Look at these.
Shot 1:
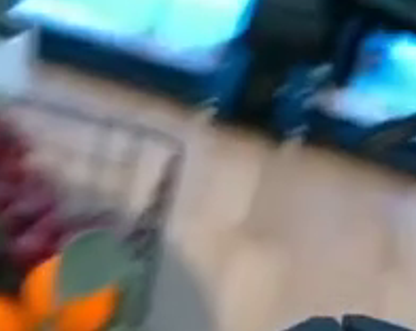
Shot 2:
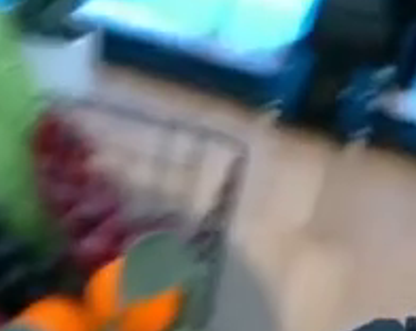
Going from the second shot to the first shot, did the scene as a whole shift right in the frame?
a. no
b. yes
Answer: a
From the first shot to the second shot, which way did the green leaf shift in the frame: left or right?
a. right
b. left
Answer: a
